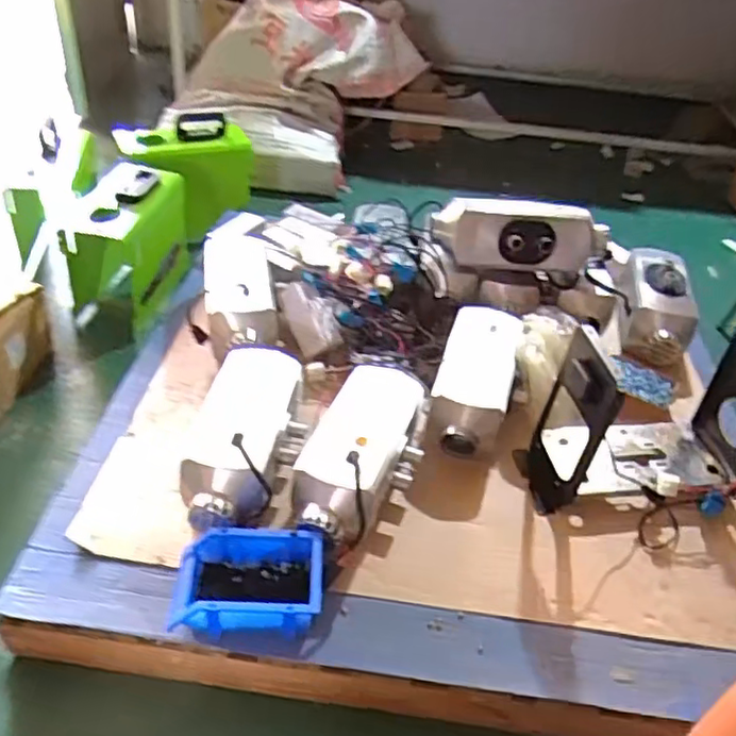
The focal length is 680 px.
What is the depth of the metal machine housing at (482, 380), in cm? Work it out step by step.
Edge pixels: (499, 310), (451, 452)
Actual size ≈ 25.7 cm
Size in the image = sqrt((499 - 451)^2 + (452 - 310)^2) = 150 px
Distance = focal length * actual size / size in the image = 680 * 25.7 / 150 = 116.5 cm
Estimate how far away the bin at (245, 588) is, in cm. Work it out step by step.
Edge pixels: (174, 585), (324, 585)
Actual size ≈ 18.8 cm
Size in the image = 324 - 174 = 150 px
Distance = focal length * actual size / size in the image = 680 * 18.8 / 150 = 85.2 cm
